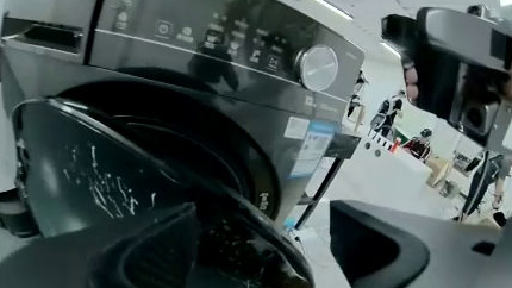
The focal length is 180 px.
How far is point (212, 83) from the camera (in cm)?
21.2
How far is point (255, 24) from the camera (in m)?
0.204
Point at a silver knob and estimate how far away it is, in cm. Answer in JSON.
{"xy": [318, 67], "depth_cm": 23.8}
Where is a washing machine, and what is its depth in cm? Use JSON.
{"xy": [186, 55], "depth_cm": 19.0}
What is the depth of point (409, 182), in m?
1.974
